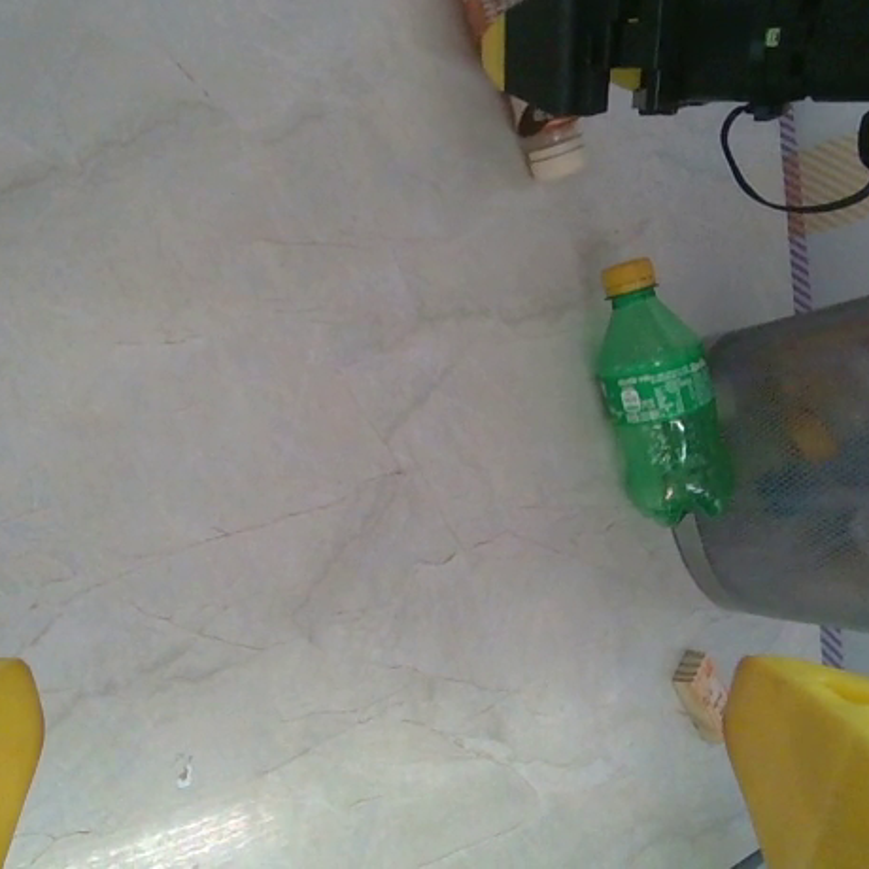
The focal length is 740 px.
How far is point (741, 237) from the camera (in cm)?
61.8
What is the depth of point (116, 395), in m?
0.28
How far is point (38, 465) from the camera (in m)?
0.26
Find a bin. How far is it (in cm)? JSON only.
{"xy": [860, 511], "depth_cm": 40.7}
